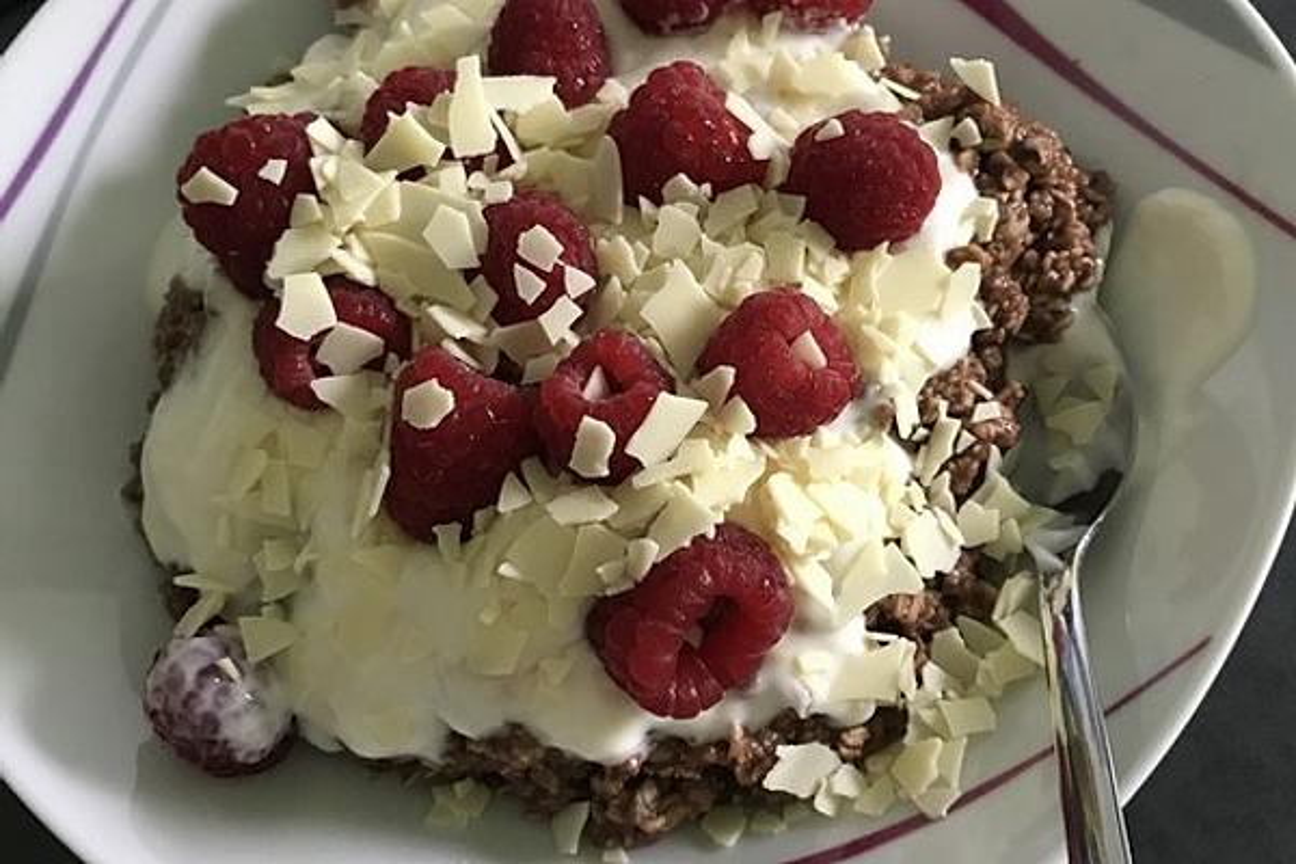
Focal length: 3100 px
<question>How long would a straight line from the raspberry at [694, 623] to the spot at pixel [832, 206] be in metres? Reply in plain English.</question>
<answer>Around 0.051 metres, point to point.</answer>
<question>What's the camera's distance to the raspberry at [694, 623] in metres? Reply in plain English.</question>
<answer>0.323 metres from the camera.</answer>
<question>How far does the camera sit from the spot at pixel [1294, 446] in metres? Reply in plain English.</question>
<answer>The spot at pixel [1294, 446] sits about 0.343 metres away.</answer>
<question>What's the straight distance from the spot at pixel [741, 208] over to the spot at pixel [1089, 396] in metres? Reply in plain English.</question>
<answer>0.048 metres</answer>
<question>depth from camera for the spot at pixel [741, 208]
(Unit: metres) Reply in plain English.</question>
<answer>The spot at pixel [741, 208] sits about 0.345 metres away.</answer>
